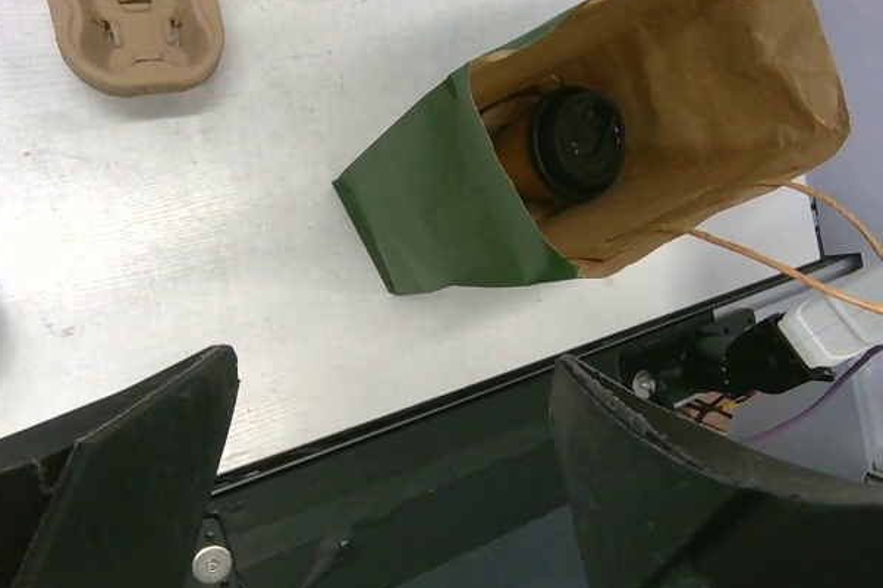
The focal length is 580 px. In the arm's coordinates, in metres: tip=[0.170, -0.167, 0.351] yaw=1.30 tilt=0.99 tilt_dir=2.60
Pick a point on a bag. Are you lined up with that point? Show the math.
Bag: pixel (712, 59)
Spot straight below the gripper: (247, 334)
Error right in the image ~ 0.262 m
Error up in the image ~ 0.183 m
Image right, in the arm's axes = (cos(yaw), sin(yaw)) = (cos(1.30), sin(1.30)) = (0.267, 0.964)
Image up, in the arm's axes = (-sin(yaw), cos(yaw)) = (-0.964, 0.267)
Move = error right * image right + error up * image up = 0.262 * (0.267, 0.964) + 0.183 * (-0.964, 0.267) = (-0.106, 0.301) m
Goal = tip + move = (0.170, -0.167) + (-0.106, 0.301) = (0.064, 0.134) m
Distance to move = sqrt((-0.106)**2 + 0.301**2) = 0.319 m
Lined up (within 0.02 m)? 0.319 >= 0.02, so no
